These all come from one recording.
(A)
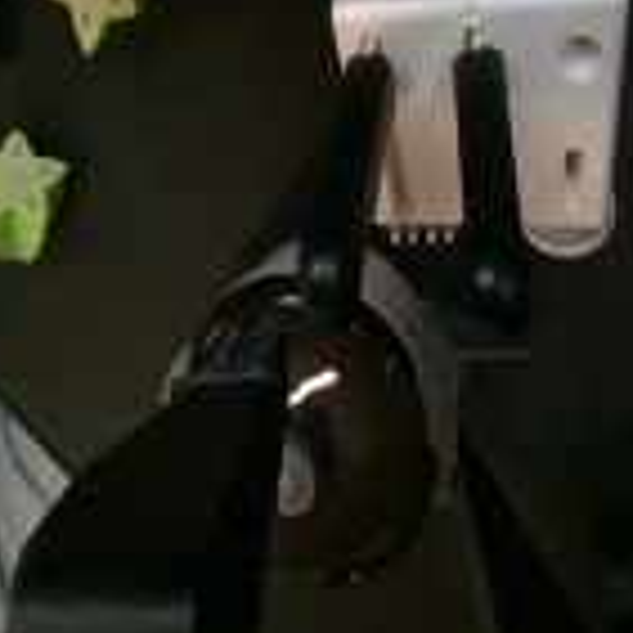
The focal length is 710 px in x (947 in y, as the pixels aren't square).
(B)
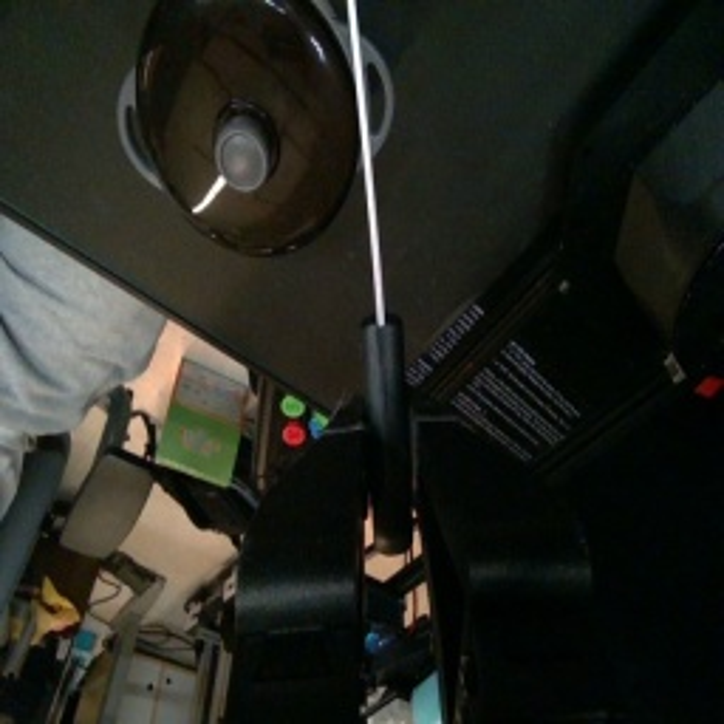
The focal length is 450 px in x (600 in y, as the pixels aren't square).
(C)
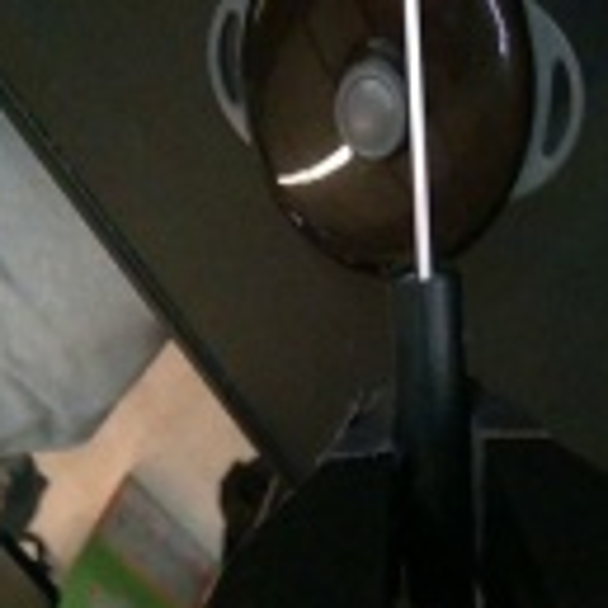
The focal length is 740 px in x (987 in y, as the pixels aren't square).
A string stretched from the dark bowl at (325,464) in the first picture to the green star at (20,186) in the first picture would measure 18.5 centimeters.
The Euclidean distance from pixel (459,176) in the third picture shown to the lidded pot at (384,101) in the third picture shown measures 4.0 centimeters.
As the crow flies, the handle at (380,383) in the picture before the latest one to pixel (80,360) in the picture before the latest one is 60.8 centimeters.
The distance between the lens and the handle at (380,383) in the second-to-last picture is 11.8 centimeters.
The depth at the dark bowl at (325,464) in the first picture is 28.8 centimeters.
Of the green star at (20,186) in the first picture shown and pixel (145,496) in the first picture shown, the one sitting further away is the green star at (20,186) in the first picture shown.
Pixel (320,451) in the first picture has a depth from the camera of 28.7 centimeters.
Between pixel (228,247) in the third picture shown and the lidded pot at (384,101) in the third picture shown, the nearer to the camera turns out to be the lidded pot at (384,101) in the third picture shown.
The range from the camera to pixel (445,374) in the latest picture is 11.5 centimeters.
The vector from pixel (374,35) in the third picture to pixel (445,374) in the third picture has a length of 17.5 centimeters.
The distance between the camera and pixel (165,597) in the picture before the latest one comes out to 248.6 centimeters.
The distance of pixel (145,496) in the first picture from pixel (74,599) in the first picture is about 1.5 centimeters.
